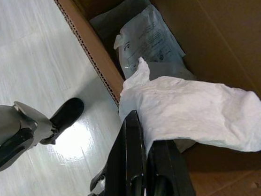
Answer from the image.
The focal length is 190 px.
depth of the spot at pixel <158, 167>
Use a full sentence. From the lens, the spot at pixel <158, 167> is about 2.6 in away.
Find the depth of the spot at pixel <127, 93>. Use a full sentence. Measured from the camera, the spot at pixel <127, 93> is 4.8 in away.
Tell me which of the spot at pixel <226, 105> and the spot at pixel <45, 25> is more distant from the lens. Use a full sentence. Of the spot at pixel <226, 105> and the spot at pixel <45, 25>, the more distant from the viewpoint is the spot at pixel <45, 25>.
